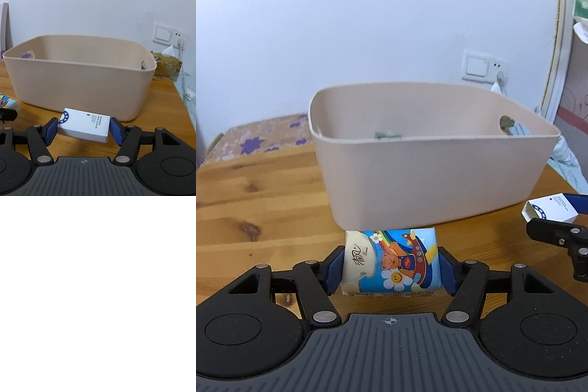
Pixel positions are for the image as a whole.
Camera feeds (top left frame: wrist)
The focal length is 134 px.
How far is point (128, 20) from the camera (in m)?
0.502
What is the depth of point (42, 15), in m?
0.577
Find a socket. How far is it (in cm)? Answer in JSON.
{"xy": [179, 36], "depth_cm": 45.7}
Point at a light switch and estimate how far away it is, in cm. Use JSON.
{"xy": [163, 33], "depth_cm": 47.9}
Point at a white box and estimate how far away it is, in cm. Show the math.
Position in the image: (85, 127)
Edge pixels: (59, 120), (108, 130)
Apparent size = sqrt((108 - 59)^2 + (130 - 120)^2) = 50 px
Physical size ≈ 5.2 cm
Depth = focal length * physical size / apparent size = 134 * 5.2 / 50 = 13.9 cm
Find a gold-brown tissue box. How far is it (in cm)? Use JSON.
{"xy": [167, 65], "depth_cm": 38.9}
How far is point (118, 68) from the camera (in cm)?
17.2
